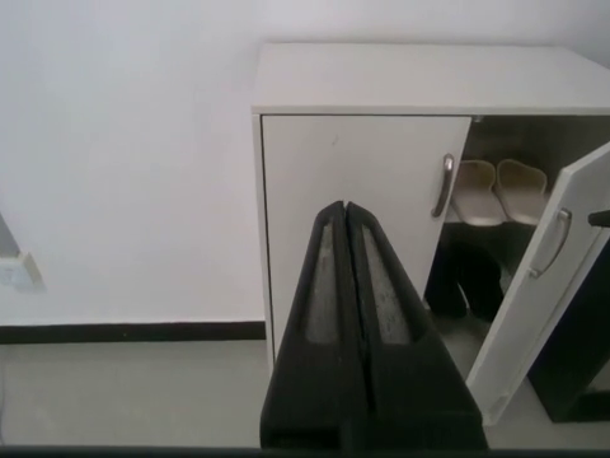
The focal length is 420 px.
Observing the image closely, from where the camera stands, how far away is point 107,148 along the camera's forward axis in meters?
0.75

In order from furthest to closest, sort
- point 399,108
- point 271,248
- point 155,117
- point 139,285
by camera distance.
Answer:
point 139,285 → point 155,117 → point 271,248 → point 399,108

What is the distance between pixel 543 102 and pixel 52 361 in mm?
1164

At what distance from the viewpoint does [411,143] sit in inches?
18.47

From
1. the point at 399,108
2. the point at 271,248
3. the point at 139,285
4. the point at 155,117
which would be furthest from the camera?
the point at 139,285

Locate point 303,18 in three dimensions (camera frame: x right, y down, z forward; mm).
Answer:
(-2, -320, 634)

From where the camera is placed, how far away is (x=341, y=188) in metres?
0.50

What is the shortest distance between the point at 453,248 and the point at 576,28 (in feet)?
1.42

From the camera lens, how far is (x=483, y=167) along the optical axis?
2.233 feet

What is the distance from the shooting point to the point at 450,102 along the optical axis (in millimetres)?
450

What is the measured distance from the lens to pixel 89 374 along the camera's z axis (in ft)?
3.33

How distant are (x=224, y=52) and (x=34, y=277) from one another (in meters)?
0.67

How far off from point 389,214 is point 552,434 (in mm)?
791

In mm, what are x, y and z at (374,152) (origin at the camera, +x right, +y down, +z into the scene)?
(79, -87, 471)

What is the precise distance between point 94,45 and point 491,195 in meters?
0.66

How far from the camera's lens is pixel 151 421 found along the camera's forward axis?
3.080 feet

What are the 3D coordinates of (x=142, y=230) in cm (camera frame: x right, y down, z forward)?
(-33.5, 0.4, 86.5)

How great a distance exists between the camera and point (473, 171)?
68.7cm

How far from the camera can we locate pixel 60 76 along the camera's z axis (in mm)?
667

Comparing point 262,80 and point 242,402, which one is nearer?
point 262,80

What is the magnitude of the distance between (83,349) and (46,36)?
29.69 inches

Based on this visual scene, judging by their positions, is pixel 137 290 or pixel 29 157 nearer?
pixel 29 157

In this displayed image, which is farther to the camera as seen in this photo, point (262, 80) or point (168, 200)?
point (168, 200)
